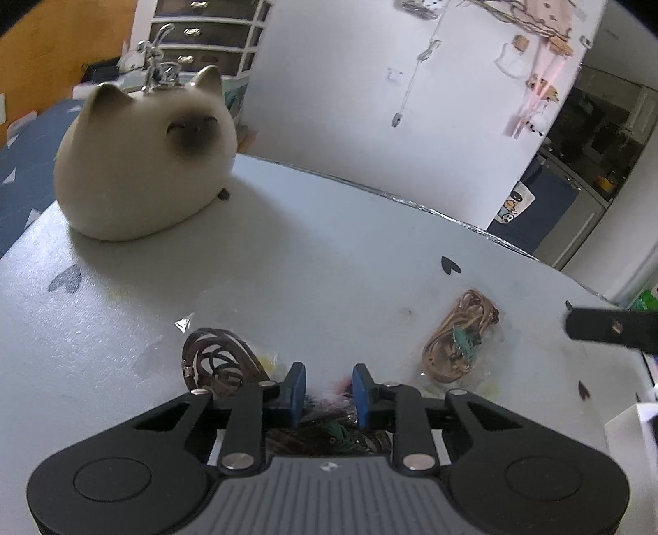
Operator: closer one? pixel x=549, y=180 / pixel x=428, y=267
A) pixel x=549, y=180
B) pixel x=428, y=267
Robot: B
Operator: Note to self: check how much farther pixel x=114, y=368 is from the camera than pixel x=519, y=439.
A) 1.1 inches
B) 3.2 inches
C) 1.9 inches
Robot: B
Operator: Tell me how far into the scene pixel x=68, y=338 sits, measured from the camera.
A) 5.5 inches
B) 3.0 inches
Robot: A
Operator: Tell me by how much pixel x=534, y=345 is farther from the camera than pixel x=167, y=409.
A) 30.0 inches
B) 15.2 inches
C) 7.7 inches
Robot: C
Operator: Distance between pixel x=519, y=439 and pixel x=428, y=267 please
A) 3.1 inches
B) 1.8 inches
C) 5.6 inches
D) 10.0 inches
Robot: D
